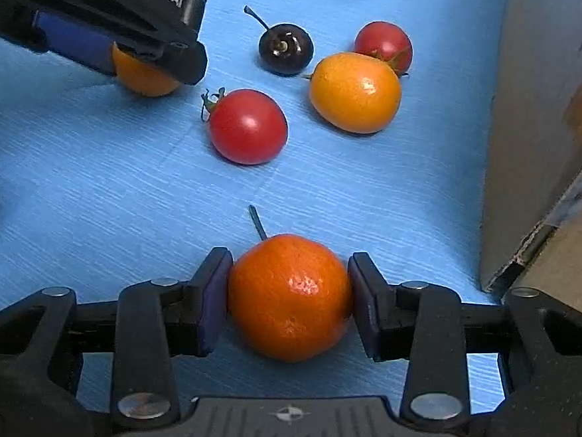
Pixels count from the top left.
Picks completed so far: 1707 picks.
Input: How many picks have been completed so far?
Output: 1707 picks.
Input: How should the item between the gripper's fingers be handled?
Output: It should be held with gentle, even pressure so that it is not crushed or bruised.
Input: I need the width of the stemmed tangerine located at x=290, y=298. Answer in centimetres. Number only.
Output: 3.5
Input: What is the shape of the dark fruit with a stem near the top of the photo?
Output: Approximately round.
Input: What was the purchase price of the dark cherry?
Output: The price of the cherry cannot be determined from the photo.
